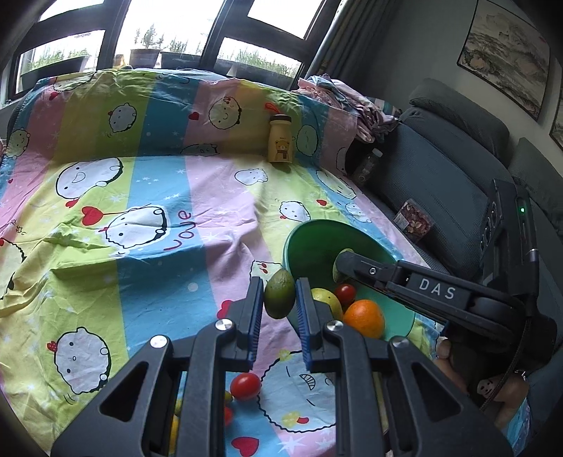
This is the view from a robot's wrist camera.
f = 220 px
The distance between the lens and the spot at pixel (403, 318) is 23.6 cm.
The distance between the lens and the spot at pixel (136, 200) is 30.1 cm.
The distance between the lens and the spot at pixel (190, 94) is 42.9 cm.
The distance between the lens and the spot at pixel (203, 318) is 21.4 cm.
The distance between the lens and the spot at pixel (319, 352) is 6.7 cm.
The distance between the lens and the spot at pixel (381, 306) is 29.4 cm.
